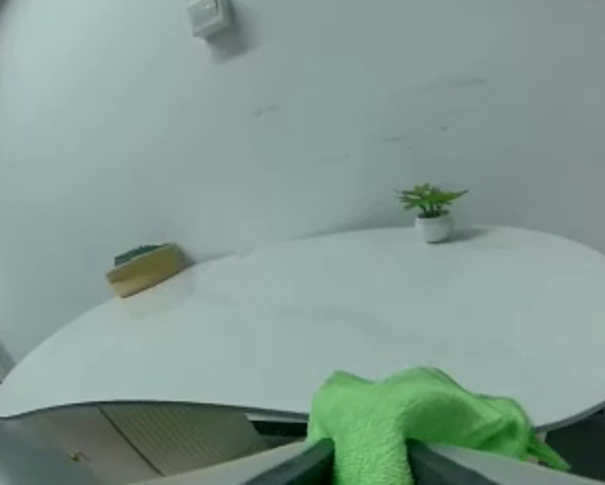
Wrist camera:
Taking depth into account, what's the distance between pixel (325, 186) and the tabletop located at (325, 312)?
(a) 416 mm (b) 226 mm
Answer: (a)
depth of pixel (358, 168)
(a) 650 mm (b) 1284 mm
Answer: (a)
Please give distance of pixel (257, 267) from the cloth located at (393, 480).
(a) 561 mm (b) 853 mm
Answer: (a)
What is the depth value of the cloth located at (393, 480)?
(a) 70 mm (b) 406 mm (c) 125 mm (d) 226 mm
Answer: (a)
